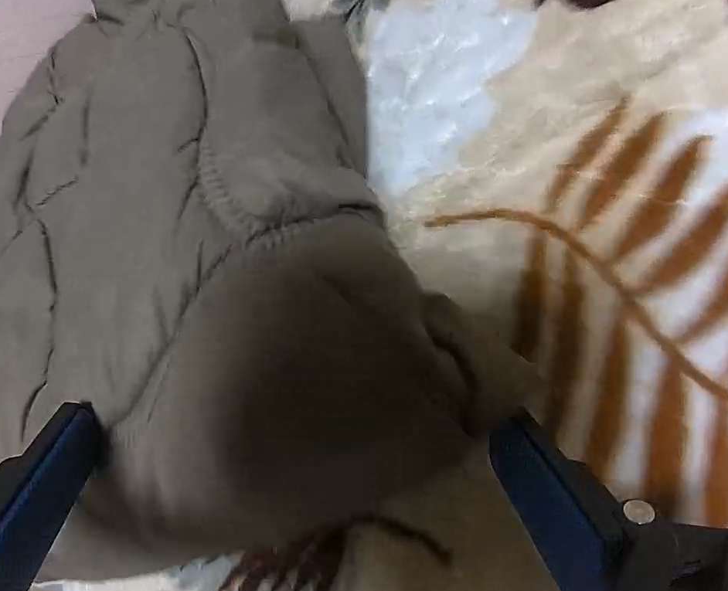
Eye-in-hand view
Input: Which is nearest the camera out of the spot at (247, 302) and the spot at (495, 443)? Reply in plain English.
Output: Of the spot at (247, 302) and the spot at (495, 443), the one in front from the camera's view is the spot at (247, 302).
Input: Estimate the camera's range to the spot at (656, 120). Use centimetres. Reply in plain English.
Output: Along the camera's viewing axis, the spot at (656, 120) is 13 cm out.
Input: What is the direct line distance between the spot at (518, 420) and the spot at (247, 302) (centimetres)? Reply in plain English.
Output: From the spot at (518, 420) to the spot at (247, 302) it is 7 cm.
Input: Looking at this photo, what's the depth of the spot at (225, 157) (centimetres)? Reply in plain English.
Output: The spot at (225, 157) lies at roughly 10 cm from the camera.
Input: Depth of the spot at (383, 481) from the viewer (centimetres)? Reply in plain English.
Output: The spot at (383, 481) is at a depth of 11 cm.
Input: I want to know how far the spot at (335, 373) is from the camera. Use centimetres. Reply in plain English.
Output: The distance from the camera to the spot at (335, 373) is 9 cm.
